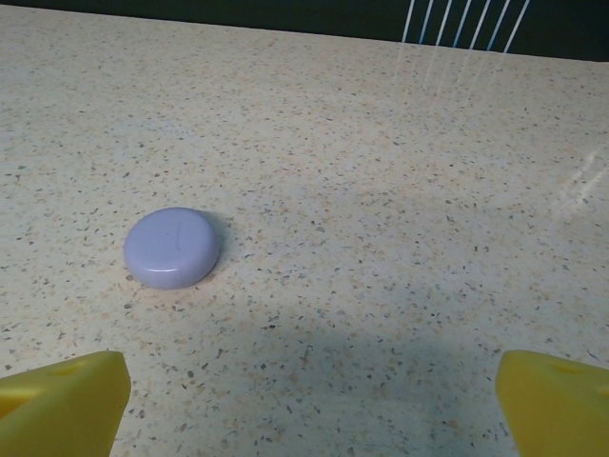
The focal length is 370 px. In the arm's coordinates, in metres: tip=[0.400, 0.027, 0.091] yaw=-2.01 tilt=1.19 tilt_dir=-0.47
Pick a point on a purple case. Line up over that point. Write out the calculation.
Purple case: at (173, 248)
Where the gripper would land: (298, 444)
Error right in the picture ≈ -0.065 m
Error up in the picture ≈ 0.083 m
Picture right, in the arm's axes = (cos(yaw), sin(yaw)) = (cos(-2.01), sin(-2.01)) = (-0.425, -0.905)
Picture up, in the arm's axes = (-sin(yaw), cos(yaw)) = (0.905, -0.425)
Move = error right × picture right + error up × picture up = -0.065 × (-0.425, -0.905) + 0.083 × (0.905, -0.425) = (0.103, 0.024) m
Goal = tip + move = (0.400, 0.027) + (0.103, 0.024) = (0.503, 0.051) m
Distance to move = √(0.103² + 0.024²) = 0.106 m
Lined up to begin with (within 0.02 m)? 0.106 ≥ 0.02, so no
